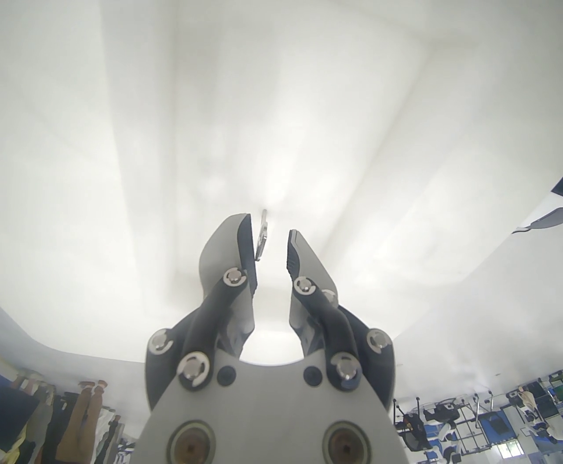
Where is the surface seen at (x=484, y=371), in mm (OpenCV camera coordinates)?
(3035, 2018, 2722)

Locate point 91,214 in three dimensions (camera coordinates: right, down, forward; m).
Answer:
(-0.153, -0.015, 0.170)

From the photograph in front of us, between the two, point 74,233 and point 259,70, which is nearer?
point 259,70

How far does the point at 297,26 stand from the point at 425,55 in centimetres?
7.5

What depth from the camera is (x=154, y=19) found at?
0.098 metres

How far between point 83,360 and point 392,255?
3094 millimetres

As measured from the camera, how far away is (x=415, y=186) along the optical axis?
0.538 feet

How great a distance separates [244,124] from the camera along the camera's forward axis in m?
0.132

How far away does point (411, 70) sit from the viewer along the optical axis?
0.380 feet

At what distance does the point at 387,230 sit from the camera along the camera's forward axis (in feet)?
0.627

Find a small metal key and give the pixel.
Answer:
(262, 237)

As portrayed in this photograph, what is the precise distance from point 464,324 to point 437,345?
1.449 ft

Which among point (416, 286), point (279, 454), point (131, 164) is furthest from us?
point (416, 286)

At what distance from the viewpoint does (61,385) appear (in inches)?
103.39

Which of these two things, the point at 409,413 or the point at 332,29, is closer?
the point at 332,29

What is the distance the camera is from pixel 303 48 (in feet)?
0.358

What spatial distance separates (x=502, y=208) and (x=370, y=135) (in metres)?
0.158

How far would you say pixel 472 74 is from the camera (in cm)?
11.6
